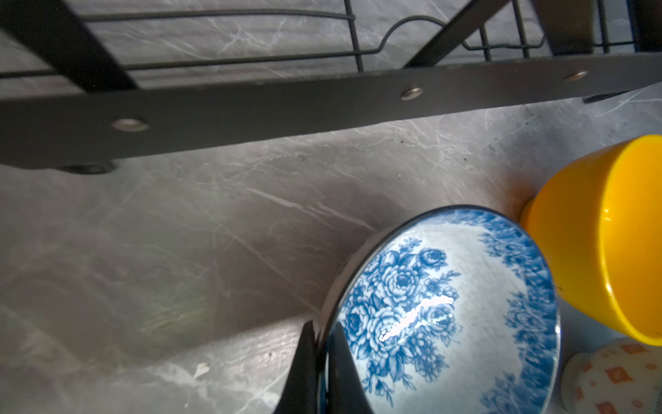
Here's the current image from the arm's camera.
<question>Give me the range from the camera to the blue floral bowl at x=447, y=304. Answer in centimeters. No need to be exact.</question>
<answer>14</answer>
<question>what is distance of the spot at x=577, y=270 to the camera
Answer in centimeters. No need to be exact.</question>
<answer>13</answer>
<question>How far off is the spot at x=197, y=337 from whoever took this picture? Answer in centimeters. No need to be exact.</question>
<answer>12</answer>
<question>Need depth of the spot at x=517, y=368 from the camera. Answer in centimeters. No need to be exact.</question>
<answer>12</answer>
